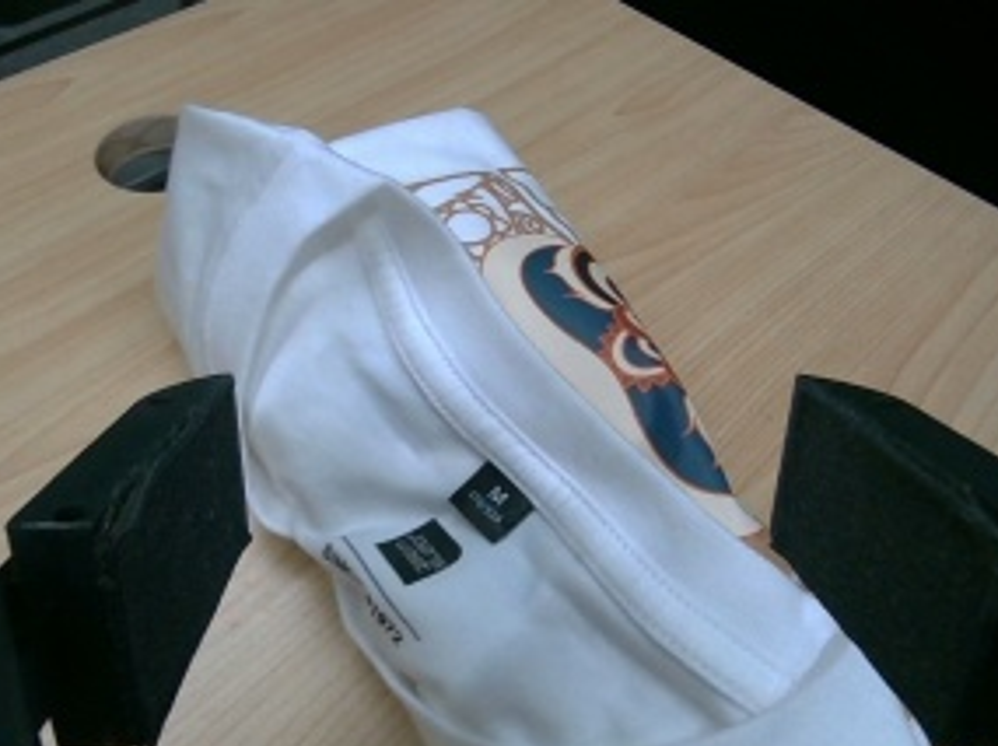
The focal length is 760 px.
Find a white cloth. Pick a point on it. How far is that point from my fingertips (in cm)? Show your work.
Where the fingertips would meet: at (517, 464), depth ~ 11.2 cm
White cloth: at (635, 688), depth ~ 14.9 cm
Forward = object depth - fingertip depth = 14.9 - 11.2 = 3.7 cm
Right of the fingertips ~ 2.7 cm
Down from the fingertips ~ 4.7 cm
Straight-line distance = sqrt(forward**2 + right**2 + down**2) = sqrt(3.7**2 + 2.7**2 + 4.7**2) = 6.6 cm
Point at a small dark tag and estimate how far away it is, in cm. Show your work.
Pixel: (491, 502)
Opposite edges: (469, 479), (513, 524)
Apparent size = sqrt((513 - 469)**2 + (524 - 479)**2) = 63 px
Physical size ~ 1.5 cm
Depth = focal length * physical size / apparent size = 760 * 1.5 / 63 = 18.1 cm
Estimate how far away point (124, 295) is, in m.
0.27
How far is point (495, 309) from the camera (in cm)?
18.0
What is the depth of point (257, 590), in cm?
21.1
